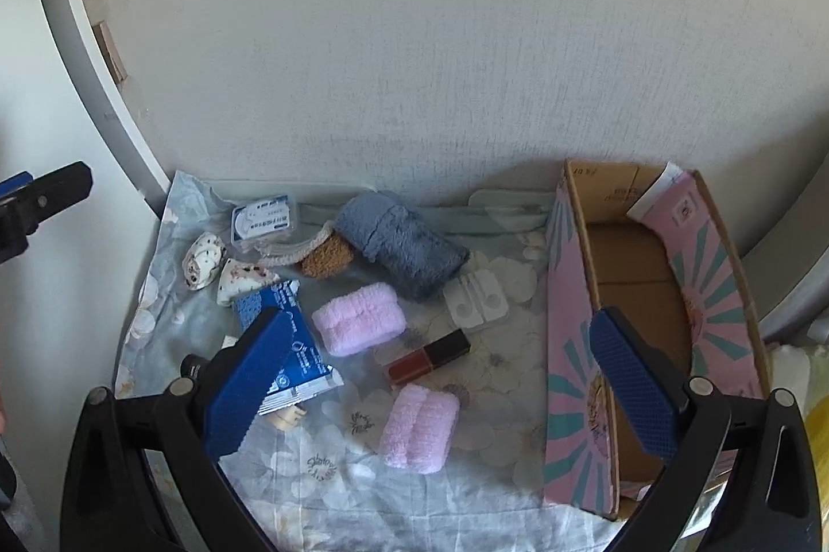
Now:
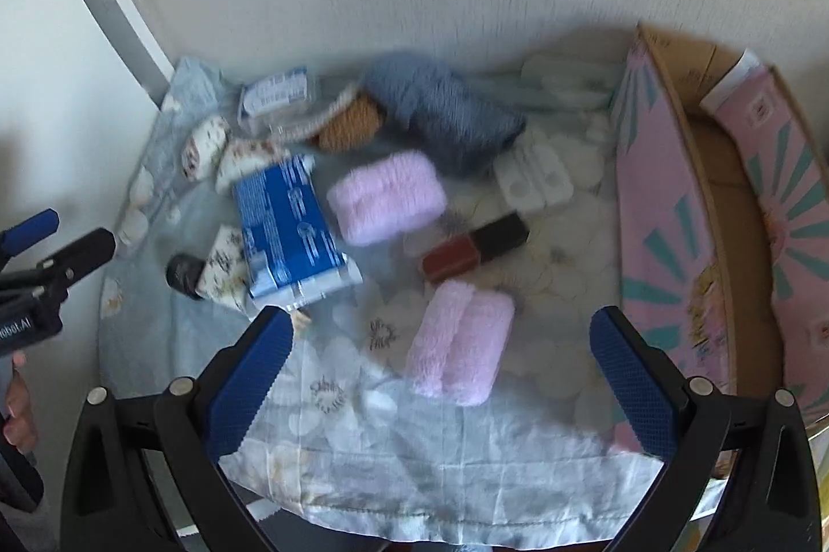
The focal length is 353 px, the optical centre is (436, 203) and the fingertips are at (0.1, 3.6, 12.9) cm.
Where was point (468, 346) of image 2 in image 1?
[423, 432]
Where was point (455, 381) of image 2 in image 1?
[416, 457]
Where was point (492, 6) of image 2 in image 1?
[441, 151]
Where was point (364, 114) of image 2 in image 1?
[338, 249]
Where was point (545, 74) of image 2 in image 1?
[488, 203]
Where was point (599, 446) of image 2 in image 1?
[535, 500]
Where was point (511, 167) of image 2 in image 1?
[457, 291]
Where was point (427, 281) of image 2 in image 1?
[393, 384]
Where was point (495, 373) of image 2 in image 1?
[445, 450]
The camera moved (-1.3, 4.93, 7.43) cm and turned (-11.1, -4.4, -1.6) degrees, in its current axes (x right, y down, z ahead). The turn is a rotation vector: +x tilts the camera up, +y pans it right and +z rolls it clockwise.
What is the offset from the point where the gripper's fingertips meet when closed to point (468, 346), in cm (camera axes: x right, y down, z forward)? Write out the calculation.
Match in image 1: (423, 432)
Lens distortion: too large to triangulate
Estimated depth ~ 18.9 cm
Right of the camera ~ 1.8 cm
Down from the camera ~ 8.1 cm
From the fingertips = (right, down, depth) - fingertips = (1.8, 8.1, 18.9) - (0.1, 3.6, 12.9) = (1.7, 4.5, 6.0) cm
Between the fingers? no
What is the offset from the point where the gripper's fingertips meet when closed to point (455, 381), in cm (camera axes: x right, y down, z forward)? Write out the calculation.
Match in image 1: (416, 457)
Lens distortion: too large to triangulate
Estimated depth ~ 18.2 cm
Right of the camera ~ 1.1 cm
Down from the camera ~ 10.1 cm
From the fingertips = (right, down, depth) - fingertips = (1.1, 10.1, 18.2) - (0.1, 3.6, 12.9) = (1.0, 6.5, 5.3) cm
Between the fingers? no
